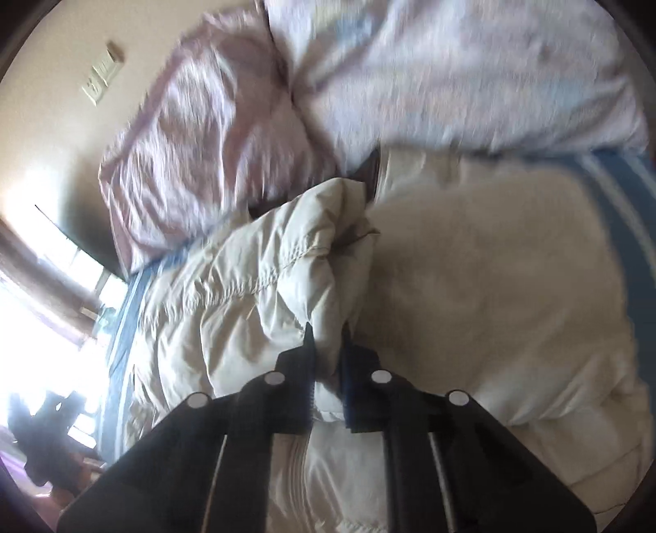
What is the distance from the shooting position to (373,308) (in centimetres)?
14.9

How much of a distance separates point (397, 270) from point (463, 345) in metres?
0.063

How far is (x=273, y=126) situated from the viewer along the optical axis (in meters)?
0.285

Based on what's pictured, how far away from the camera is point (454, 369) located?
0.368ft

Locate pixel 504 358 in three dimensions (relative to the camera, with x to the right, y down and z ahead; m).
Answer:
(0.093, 0.047, 0.101)

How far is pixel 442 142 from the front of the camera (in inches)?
9.43

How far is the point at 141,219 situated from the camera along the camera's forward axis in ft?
1.304

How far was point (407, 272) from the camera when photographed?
0.152 metres

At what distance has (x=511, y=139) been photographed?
0.672ft

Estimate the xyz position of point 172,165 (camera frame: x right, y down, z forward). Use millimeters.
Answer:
(-240, -159, 317)

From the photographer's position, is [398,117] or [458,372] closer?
[458,372]

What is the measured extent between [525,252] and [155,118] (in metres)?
0.529

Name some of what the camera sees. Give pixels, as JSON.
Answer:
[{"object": "wall socket", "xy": [101, 78]}]

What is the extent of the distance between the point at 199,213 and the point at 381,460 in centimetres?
39.9

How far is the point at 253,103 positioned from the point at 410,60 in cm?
20.1

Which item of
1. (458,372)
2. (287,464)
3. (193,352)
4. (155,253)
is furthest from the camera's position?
(155,253)

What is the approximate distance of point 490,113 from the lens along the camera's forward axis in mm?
192

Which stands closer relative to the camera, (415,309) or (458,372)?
(458,372)
